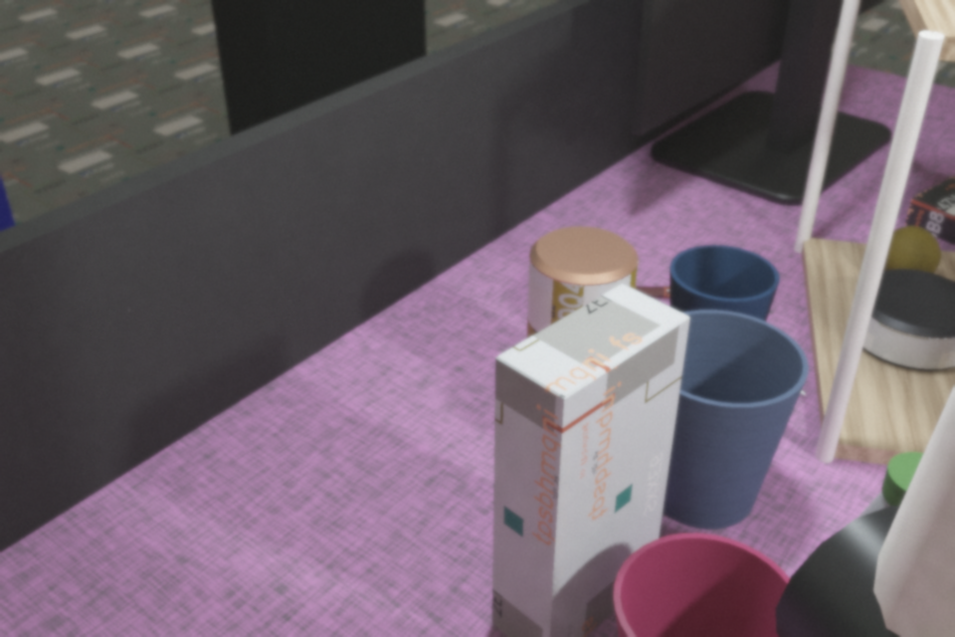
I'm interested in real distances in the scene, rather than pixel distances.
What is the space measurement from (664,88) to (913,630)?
578mm

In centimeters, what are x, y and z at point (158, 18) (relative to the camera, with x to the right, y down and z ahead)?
(-130.3, -122.6, 416.2)

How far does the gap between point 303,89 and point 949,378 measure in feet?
6.410

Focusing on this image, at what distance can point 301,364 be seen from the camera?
72.3cm

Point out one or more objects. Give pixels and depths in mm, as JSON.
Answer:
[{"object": "can", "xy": [913, 320], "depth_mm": 686}, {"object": "ball", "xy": [912, 250], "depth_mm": 761}]

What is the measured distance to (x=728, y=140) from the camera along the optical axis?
1.014 metres

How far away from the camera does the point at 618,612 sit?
17.57 inches

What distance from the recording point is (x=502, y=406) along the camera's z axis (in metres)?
0.448

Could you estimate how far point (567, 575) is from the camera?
0.484m

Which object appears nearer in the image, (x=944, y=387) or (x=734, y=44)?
(x=944, y=387)

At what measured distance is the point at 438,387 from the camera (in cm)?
70.2

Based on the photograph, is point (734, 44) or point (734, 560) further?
point (734, 44)

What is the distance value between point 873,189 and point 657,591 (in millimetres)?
594

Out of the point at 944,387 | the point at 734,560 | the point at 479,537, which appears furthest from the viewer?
the point at 944,387

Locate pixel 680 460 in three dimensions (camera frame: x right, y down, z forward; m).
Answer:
(0.112, 0.078, 0.563)

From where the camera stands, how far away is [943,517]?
0.284m

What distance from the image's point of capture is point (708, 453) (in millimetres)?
549

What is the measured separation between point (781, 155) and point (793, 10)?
0.137m
